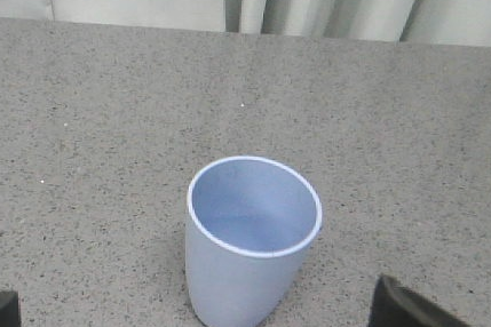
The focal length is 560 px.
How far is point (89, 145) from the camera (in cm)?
49.4
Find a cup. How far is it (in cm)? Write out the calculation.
Location: (254, 212)
Endpoints: (254, 157), (254, 326)
Size in the image = 326 - 157 = 169 px
Real size ~ 11.0 cm
Distance = focal length * real size / size in the image = 560 * 11.0 / 169 = 36.4 cm
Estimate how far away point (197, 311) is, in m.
0.373
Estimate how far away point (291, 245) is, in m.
0.357
